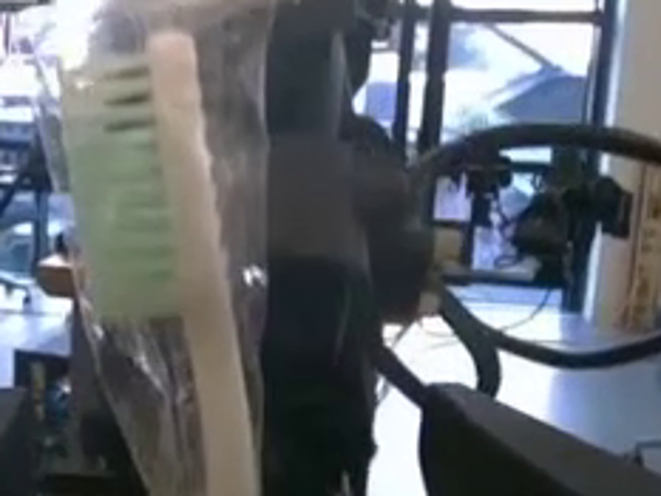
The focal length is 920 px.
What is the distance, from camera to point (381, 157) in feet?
0.595

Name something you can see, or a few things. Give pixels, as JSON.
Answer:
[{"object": "clear wrapper", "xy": [154, 282]}]

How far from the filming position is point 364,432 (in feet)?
0.610

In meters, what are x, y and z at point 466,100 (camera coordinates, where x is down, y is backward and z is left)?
(-0.655, -4.283, -0.578)

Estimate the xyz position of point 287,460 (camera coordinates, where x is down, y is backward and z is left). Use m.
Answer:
(0.042, -0.181, 0.009)

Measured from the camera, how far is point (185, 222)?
0.103 m

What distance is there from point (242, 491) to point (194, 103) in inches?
1.76

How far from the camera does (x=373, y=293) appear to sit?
176mm

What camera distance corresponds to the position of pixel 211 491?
0.340 ft

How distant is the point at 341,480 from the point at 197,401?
0.087 meters

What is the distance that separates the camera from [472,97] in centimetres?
428.6

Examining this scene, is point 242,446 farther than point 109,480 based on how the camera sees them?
No

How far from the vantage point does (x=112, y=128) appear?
0.335 feet

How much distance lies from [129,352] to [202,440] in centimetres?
1.3

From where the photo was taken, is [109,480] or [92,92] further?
[109,480]

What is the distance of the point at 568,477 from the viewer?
3.31 inches

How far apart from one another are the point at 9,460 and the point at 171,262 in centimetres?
2.8
